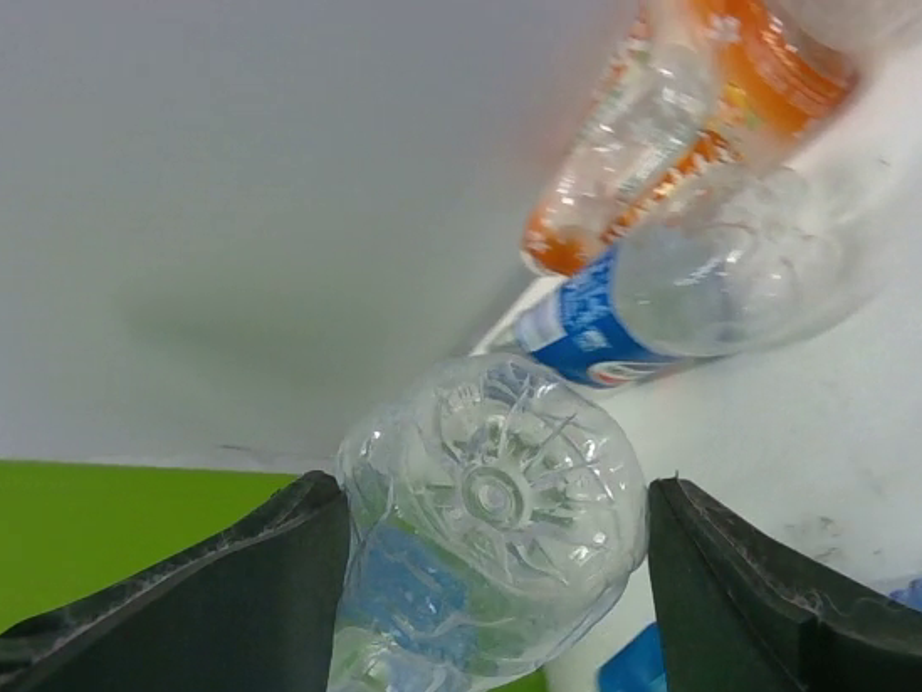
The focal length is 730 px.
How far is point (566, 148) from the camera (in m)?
0.376
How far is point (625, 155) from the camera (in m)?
0.313
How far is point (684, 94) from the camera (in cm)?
28.1
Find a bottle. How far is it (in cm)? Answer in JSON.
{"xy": [486, 467], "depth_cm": 14.0}
